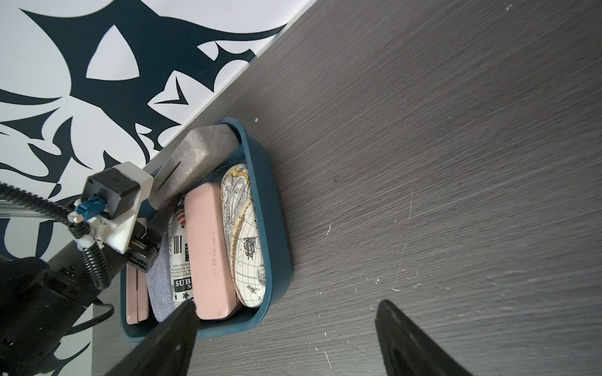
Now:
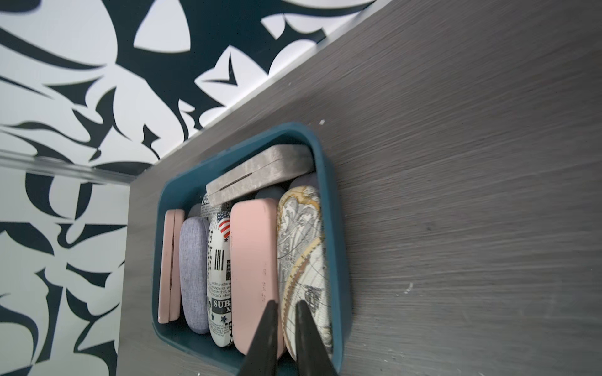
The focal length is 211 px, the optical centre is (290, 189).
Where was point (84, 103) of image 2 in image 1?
[40, 137]
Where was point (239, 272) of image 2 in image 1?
[194, 249]
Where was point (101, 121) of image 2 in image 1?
[59, 153]
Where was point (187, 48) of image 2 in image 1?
[136, 75]
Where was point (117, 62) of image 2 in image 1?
[71, 94]
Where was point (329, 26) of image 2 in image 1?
[255, 47]
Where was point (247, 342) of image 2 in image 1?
[206, 307]
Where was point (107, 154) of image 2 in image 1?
[67, 188]
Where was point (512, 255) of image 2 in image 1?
[385, 183]
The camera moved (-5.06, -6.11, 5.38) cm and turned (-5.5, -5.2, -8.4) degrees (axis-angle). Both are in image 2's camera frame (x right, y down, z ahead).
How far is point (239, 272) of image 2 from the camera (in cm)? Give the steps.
In image 1: (194, 249)
Lens distortion: small, but non-square pixels can throw off triangulation
Estimated depth: about 24.9 cm
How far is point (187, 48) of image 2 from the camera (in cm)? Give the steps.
In image 1: (136, 75)
Lens distortion: small, but non-square pixels can throw off triangulation
Estimated depth: about 32.8 cm
